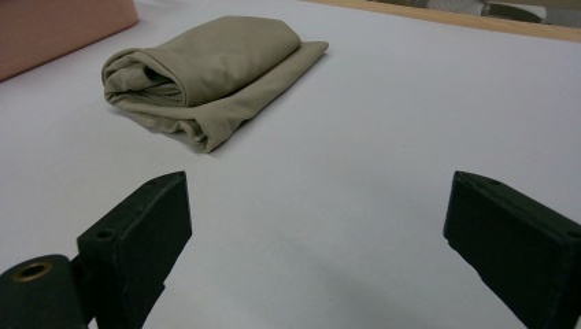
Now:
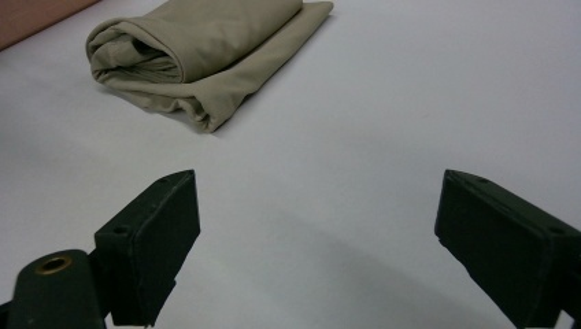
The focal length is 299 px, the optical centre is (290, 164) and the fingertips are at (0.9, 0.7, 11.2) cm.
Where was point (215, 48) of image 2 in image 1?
[218, 78]
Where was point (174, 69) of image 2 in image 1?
[179, 94]
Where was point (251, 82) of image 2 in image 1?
[248, 109]
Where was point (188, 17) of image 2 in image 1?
[195, 49]
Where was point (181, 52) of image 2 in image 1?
[186, 80]
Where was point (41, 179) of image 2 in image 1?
[47, 188]
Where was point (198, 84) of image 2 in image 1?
[199, 108]
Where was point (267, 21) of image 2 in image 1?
[267, 56]
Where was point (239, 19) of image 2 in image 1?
[241, 53]
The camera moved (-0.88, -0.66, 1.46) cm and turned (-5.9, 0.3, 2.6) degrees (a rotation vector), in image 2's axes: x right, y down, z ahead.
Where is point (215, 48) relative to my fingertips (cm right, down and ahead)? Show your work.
Match in image 1: (218, 78)
Lens distortion: small
Corrected for the turn = (218, 78) rotated by (5.9, -0.3, -2.6) degrees = (209, 47)
Parallax in x = 209 - 215 = -6 px, too small to triangulate
Depth by eye ≈ 21.3 cm
Right of the camera = (x - centre x) * depth / focal length = (215 - 290) * 21.3 / 299 = -5.3 cm
Down from the camera = (y - centre y) * depth / focal length = (48 - 164) * 21.3 / 299 = -8.3 cm
From the fingertips = (right, down, depth) - fingertips = (-5.3, -8.3, 21.3) - (0.9, 0.7, 11.2) = (-6.2, -9.0, 10.1) cm
Is that point where the fingertips would close? no
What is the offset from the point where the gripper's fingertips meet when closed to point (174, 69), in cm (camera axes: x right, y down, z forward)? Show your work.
Match in image 1: (179, 94)
Lens distortion: small
Corrected for the turn = (179, 94) rotated by (5.9, -0.3, -2.6) degrees = (170, 66)
Parallax in x = 170 - 174 = -4 px, too small to triangulate
Depth by eye ≈ 20.6 cm
Right of the camera = (x - centre x) * depth / focal length = (174 - 290) * 20.6 / 299 = -8.0 cm
Down from the camera = (y - centre y) * depth / focal length = (69 - 164) * 20.6 / 299 = -6.5 cm
From the fingertips = (right, down, depth) - fingertips = (-8.0, -6.5, 20.6) - (0.9, 0.7, 11.2) = (-8.9, -7.2, 9.4) cm
Is that point where the fingertips would close? no
